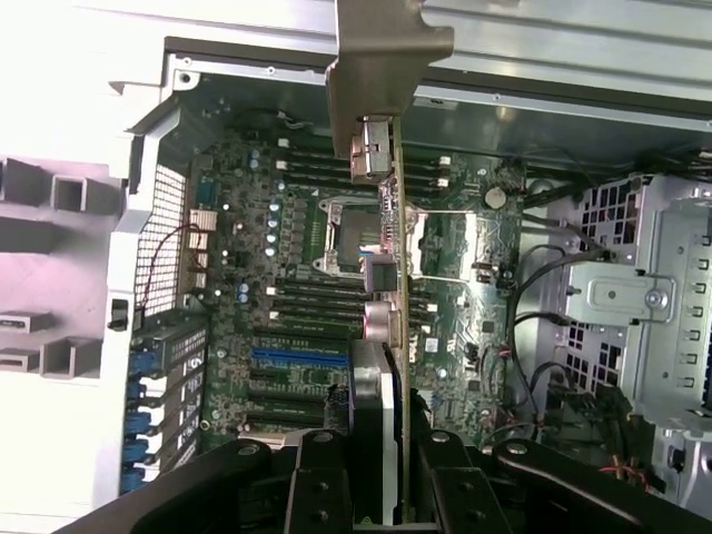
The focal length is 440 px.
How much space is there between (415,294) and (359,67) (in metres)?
0.325

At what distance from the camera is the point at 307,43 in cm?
42.7

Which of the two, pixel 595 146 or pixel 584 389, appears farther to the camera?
pixel 584 389

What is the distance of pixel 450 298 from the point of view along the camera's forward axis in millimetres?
416

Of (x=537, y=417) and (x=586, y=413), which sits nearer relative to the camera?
(x=586, y=413)

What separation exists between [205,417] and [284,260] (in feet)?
0.552

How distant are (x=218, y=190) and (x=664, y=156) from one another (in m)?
0.377

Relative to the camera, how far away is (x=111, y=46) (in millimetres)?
256

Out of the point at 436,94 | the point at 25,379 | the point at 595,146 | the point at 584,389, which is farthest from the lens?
the point at 25,379

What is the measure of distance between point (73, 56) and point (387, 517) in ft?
1.628

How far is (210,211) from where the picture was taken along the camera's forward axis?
0.376 m

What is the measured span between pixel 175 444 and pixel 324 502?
1.051 ft

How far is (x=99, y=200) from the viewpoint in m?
0.400

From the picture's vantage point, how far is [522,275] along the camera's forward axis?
42.1 cm

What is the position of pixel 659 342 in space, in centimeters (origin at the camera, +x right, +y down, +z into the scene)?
(24.2, 5.6, 34.5)

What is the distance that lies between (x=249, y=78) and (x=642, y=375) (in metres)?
0.364

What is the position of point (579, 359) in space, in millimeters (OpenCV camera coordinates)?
(210, 83, 409)

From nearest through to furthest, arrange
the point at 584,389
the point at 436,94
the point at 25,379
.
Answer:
the point at 436,94
the point at 584,389
the point at 25,379

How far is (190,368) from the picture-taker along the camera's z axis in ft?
1.216

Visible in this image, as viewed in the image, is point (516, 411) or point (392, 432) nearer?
point (392, 432)

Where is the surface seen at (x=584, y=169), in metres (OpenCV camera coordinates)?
(0.215, -0.096, 0.407)

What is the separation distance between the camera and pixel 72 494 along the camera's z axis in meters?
0.432

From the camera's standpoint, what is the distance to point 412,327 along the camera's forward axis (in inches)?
16.21
